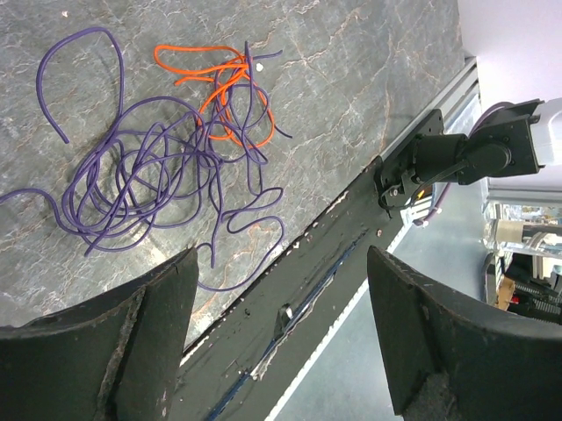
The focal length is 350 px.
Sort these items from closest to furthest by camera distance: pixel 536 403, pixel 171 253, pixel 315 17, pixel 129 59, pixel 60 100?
pixel 536 403 → pixel 60 100 → pixel 129 59 → pixel 171 253 → pixel 315 17

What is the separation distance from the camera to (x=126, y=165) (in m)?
0.211

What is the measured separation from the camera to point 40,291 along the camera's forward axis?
184mm

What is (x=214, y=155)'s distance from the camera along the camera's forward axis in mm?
237

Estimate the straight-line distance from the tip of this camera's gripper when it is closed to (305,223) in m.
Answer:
0.185

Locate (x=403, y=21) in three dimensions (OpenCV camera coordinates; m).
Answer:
(0.149, -0.242, 0.434)

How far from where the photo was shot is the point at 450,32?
54.2 cm

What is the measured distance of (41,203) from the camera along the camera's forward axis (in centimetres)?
18.1

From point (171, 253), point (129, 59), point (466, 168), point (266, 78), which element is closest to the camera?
point (129, 59)

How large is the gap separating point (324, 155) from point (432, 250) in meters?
0.310

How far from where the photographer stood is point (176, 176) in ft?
0.757

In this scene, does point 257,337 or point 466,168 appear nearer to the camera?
point 257,337

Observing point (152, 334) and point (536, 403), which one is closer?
point (536, 403)

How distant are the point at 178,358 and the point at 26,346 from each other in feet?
0.256

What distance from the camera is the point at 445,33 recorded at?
0.528 meters

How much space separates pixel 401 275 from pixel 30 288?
0.617ft

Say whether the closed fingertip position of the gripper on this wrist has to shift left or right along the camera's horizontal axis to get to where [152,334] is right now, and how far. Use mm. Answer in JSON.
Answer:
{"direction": "left", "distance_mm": 36}

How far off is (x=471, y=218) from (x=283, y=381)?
0.536 metres

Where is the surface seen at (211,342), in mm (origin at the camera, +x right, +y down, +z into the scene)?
(-58, 102, 266)

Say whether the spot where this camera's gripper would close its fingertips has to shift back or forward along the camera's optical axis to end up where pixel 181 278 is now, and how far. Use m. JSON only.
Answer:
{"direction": "back", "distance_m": 0.026}

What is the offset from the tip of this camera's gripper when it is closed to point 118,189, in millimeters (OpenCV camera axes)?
(-96, -33, 51)

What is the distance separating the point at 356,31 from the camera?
364 millimetres

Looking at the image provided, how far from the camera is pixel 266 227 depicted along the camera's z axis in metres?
0.297

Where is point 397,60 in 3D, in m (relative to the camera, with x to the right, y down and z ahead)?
(0.140, -0.191, 0.432)

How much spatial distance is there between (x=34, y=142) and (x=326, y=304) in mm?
287

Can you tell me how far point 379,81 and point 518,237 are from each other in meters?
0.544

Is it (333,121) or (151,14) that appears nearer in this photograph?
(151,14)
